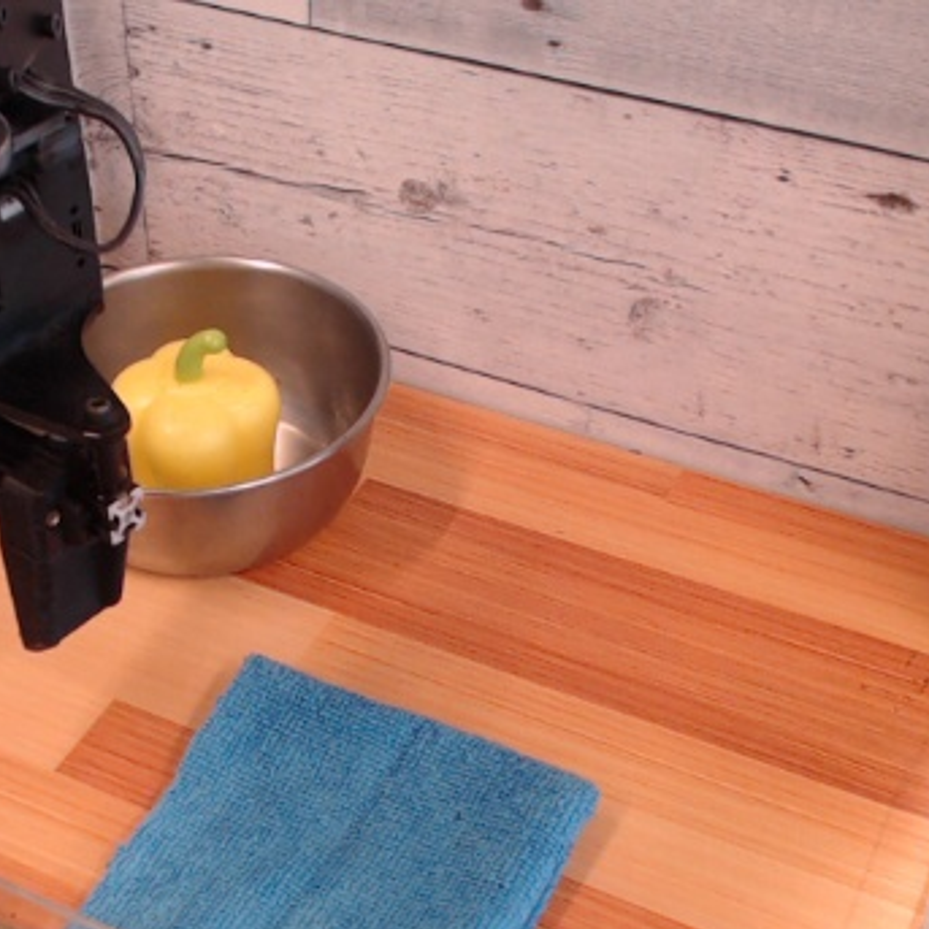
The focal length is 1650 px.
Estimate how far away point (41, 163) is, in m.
0.335
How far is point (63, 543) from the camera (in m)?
0.349
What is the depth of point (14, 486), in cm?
34.2
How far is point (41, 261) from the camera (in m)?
0.347
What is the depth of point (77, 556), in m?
0.369
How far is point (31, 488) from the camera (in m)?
0.339
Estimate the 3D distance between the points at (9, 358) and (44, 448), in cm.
2.2
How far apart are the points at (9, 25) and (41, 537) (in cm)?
10.0
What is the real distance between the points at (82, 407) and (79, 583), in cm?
5.2
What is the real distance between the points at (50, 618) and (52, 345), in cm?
5.9
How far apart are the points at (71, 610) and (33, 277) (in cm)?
7.5
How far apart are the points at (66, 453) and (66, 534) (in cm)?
1.8
